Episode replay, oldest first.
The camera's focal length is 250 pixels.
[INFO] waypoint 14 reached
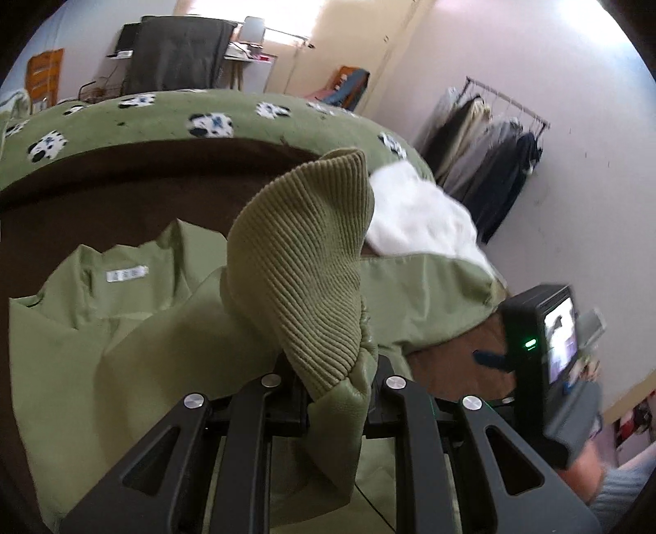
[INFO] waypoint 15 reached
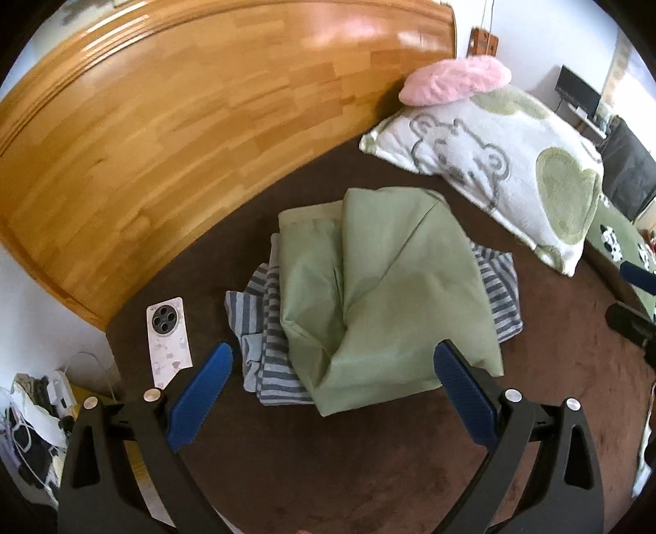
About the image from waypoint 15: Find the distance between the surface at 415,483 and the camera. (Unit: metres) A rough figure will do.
0.26 metres

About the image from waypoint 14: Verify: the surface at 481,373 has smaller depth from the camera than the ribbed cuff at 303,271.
no

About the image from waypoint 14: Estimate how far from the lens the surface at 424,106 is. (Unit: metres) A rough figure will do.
1.59 metres

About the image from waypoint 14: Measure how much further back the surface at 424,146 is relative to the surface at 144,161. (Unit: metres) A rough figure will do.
0.90 metres

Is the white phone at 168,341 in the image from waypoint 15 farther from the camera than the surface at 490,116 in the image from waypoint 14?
no

